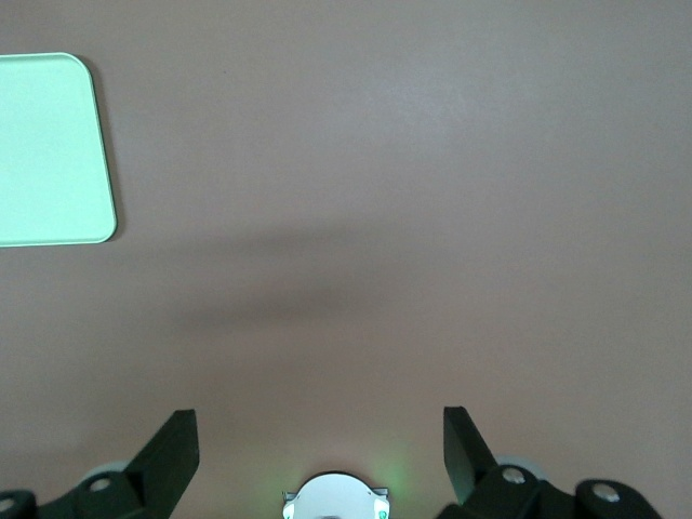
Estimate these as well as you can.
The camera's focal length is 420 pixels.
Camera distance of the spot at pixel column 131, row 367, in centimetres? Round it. 69
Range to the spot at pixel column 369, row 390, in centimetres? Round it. 68
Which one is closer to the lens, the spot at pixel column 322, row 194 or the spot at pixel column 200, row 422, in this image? spot at pixel column 322, row 194
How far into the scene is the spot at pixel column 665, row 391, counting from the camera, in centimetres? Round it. 66
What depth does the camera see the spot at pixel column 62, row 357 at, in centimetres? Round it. 69
